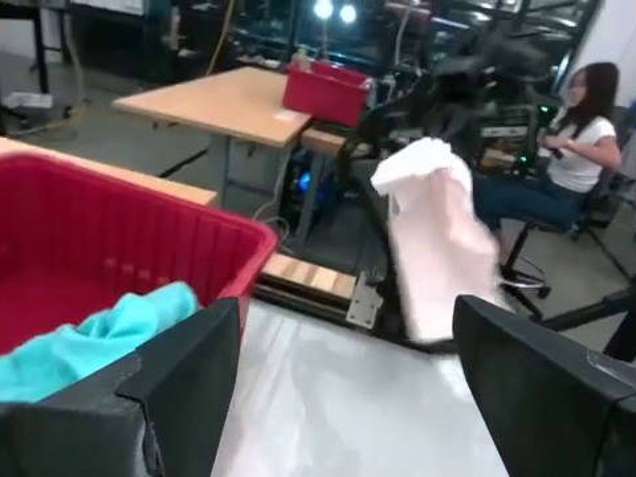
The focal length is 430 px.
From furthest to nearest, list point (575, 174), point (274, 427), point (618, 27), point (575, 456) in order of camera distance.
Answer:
point (618, 27)
point (575, 174)
point (274, 427)
point (575, 456)

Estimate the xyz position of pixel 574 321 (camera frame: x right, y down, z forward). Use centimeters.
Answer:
(42.8, 13.8, 72.0)

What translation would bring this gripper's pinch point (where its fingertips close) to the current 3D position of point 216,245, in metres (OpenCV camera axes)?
(-0.158, -0.009, 0.526)

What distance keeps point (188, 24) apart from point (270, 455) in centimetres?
472.7

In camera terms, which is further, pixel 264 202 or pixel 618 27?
pixel 618 27

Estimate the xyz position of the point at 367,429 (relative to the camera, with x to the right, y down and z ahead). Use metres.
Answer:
(0.072, 0.279, 0.621)

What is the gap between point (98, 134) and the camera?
3.886 metres

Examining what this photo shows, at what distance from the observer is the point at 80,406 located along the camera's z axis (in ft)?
0.184

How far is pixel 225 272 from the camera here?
645mm

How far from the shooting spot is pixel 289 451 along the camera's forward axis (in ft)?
1.850

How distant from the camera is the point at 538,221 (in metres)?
2.280

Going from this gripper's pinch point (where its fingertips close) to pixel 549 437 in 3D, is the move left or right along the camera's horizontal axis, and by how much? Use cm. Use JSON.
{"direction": "right", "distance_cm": 3.1}

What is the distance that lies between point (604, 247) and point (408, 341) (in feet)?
12.489

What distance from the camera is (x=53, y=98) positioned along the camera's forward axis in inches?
170.97

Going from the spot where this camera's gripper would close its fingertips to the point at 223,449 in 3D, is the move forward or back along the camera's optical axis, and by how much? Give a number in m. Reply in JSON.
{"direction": "forward", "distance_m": 0.435}

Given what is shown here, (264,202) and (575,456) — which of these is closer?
(575,456)

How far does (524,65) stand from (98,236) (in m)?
0.653

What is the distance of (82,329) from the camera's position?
416 mm

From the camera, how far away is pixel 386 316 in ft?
2.611

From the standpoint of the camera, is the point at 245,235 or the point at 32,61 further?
the point at 32,61

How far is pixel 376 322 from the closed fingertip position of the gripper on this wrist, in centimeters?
72.1

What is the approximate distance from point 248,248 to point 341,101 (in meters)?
1.821

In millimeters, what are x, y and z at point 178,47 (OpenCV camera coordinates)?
(-1463, -1999, 4444)

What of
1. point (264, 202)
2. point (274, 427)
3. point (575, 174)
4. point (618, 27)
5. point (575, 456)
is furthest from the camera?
point (618, 27)

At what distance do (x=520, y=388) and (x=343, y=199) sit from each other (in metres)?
3.067

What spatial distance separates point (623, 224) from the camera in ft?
14.372

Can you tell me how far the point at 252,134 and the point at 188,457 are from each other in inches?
71.55
